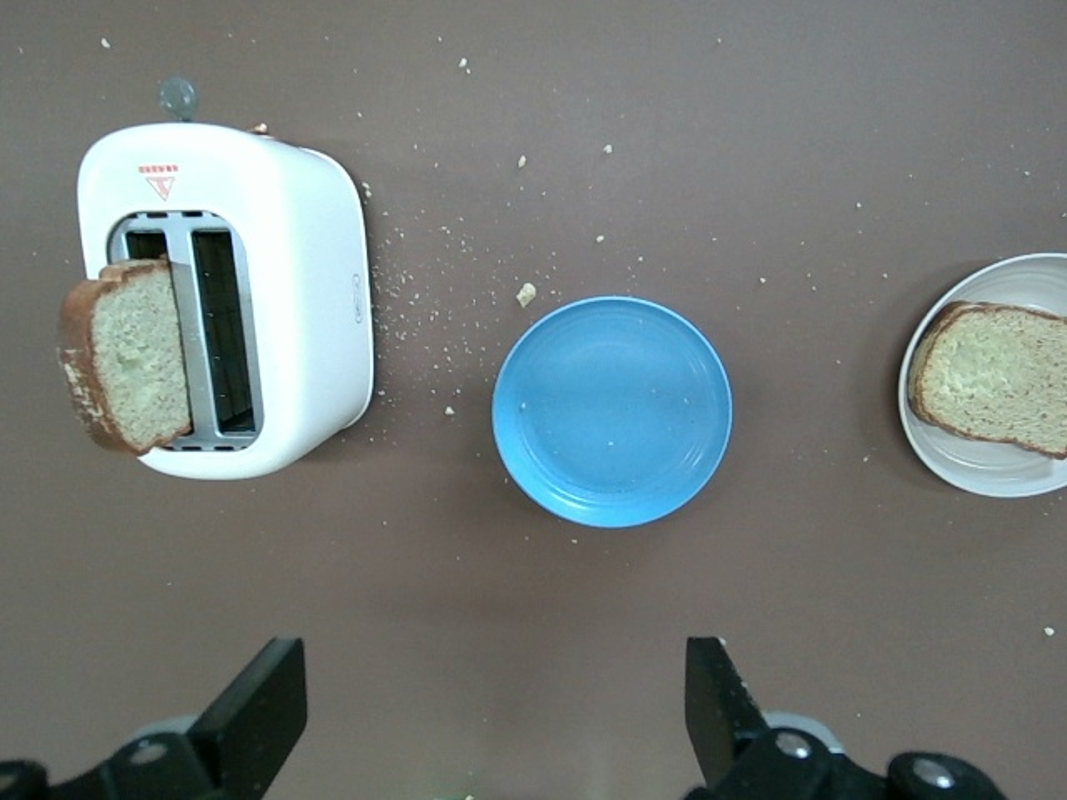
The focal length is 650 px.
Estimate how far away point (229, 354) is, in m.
0.417
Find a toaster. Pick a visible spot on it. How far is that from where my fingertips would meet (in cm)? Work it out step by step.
Where the fingertips would meet: pixel (498, 651), depth ~ 16.4 cm
Toaster: pixel (254, 215), depth ~ 38.1 cm
Ahead = object depth - fingertip depth = 38.1 - 16.4 = 21.7 cm
Right of the fingertips ~ -15.9 cm
Down from the fingertips ~ -17.6 cm
Straight-line distance = sqrt(ahead**2 + right**2 + down**2) = sqrt(21.7**2 + (-15.9)**2 + (-17.6)**2) = 32.1 cm
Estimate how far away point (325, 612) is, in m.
0.624
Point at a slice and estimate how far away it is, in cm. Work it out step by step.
Position in the image: (120, 332)
Edge pixels: (110, 266), (133, 452)
Size in the image = sqrt((133 - 110)**2 + (452 - 266)**2) = 187 px
Physical size ~ 10.4 cm
Depth = focal length * physical size / size in the image = 650 * 10.4 / 187 = 36.1 cm
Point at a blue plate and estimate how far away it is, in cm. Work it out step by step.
Position in the image: (612, 409)
Edge pixels: (492, 412), (731, 412)
Size in the image = 731 - 492 = 239 px
Physical size ~ 19.8 cm
Depth = focal length * physical size / size in the image = 650 * 19.8 / 239 = 53.8 cm
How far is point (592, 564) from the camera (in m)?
0.596
